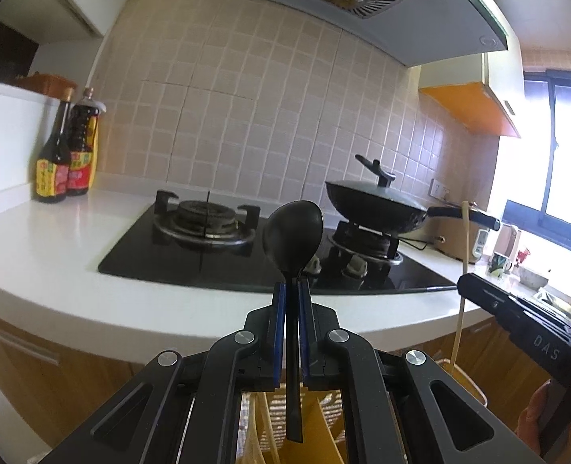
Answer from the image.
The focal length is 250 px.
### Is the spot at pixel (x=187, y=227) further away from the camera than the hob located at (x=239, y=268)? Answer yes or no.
yes

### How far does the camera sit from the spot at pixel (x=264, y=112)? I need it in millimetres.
717 millimetres

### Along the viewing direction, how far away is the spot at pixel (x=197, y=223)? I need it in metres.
0.45 metres

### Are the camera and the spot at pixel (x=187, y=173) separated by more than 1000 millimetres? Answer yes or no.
no

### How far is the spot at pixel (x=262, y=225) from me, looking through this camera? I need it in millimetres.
626 millimetres

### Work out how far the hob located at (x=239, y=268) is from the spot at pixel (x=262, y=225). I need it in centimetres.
27 centimetres

